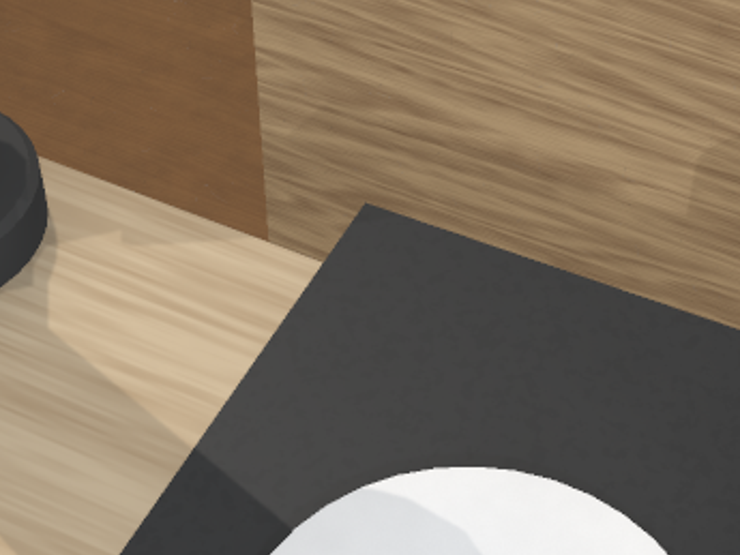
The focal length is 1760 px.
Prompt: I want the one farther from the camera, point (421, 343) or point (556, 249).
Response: point (556, 249)

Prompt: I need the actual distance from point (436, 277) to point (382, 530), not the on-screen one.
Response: 15.2 cm

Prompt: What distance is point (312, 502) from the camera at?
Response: 72.6 cm

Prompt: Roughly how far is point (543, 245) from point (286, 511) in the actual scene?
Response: 57.8 cm

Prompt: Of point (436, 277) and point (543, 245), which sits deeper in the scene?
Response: point (543, 245)

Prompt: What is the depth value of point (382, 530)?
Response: 70.2 cm

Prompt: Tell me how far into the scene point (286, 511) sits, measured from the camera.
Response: 72.3 cm

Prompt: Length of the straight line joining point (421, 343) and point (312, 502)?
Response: 9.8 cm

